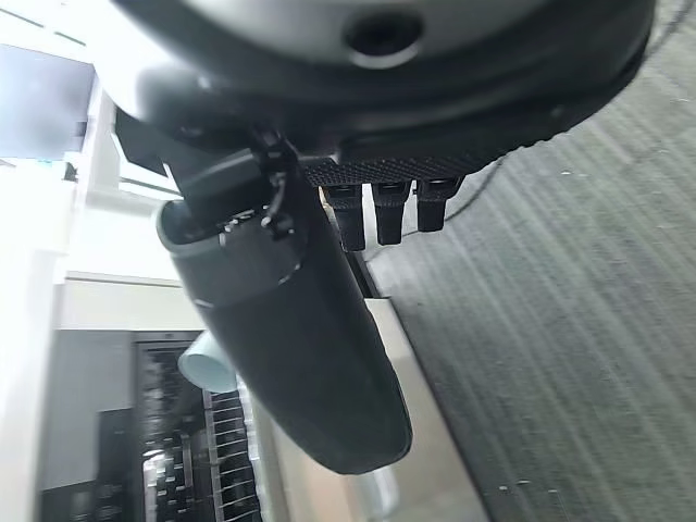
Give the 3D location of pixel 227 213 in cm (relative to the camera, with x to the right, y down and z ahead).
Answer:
(-2.2, -1.1, 6.0)

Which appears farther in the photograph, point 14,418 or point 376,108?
point 14,418

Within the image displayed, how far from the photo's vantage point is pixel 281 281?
60 mm

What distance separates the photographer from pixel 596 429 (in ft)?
1.815

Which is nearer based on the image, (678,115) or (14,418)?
(14,418)

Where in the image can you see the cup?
(208, 364)

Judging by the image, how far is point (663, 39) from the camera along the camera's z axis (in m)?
0.551

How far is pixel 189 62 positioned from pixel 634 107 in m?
0.796

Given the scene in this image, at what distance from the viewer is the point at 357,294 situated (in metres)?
0.074

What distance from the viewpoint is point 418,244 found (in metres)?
0.882

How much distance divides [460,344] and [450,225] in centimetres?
28.7

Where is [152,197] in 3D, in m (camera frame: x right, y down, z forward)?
(-0.389, -0.149, 0.658)

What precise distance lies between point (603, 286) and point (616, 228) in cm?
10.3

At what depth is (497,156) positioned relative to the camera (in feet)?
0.220

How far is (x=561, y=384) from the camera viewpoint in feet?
1.967

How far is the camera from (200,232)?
0.061 meters

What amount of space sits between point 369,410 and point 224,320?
0.138ft

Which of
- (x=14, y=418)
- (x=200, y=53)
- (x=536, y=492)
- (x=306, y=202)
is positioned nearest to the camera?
(x=200, y=53)
